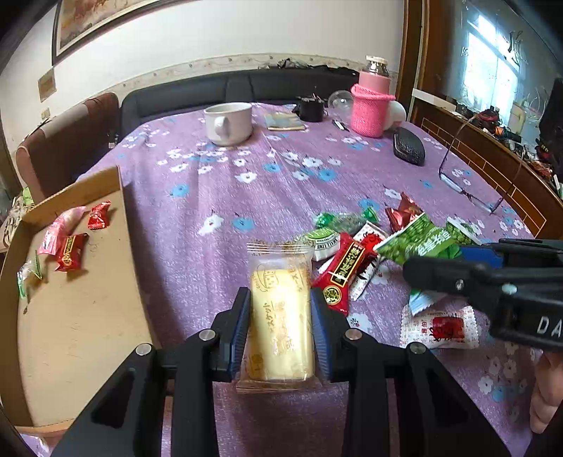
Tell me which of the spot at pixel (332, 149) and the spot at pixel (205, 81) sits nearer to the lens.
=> The spot at pixel (332, 149).
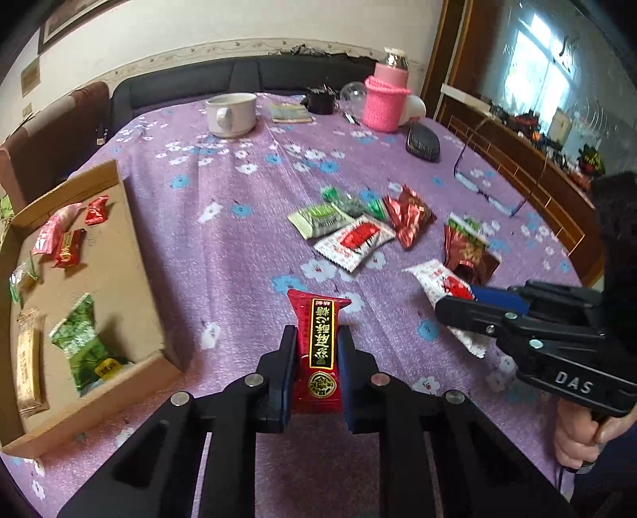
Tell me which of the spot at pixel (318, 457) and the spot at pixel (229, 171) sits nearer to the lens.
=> The spot at pixel (318, 457).
